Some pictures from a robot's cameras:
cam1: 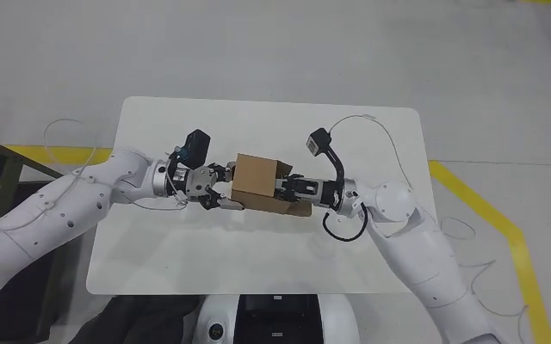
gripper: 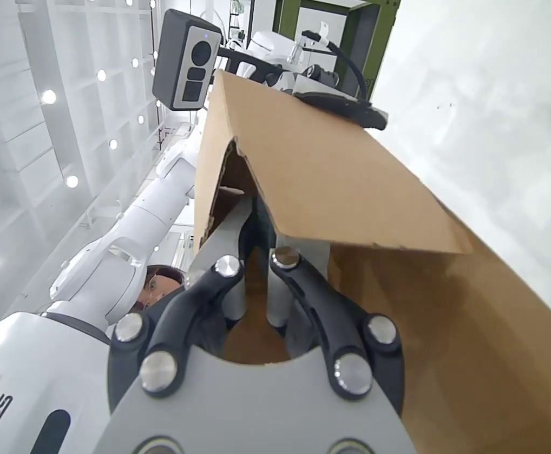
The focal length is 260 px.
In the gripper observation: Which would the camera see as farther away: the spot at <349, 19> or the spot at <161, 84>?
spot at <349, 19>
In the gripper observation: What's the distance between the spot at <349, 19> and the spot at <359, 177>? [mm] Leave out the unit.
1176
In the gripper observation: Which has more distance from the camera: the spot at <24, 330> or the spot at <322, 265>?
spot at <24, 330>
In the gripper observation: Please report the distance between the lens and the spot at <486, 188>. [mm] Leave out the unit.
280
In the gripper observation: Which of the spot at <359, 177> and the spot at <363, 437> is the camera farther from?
spot at <359, 177>
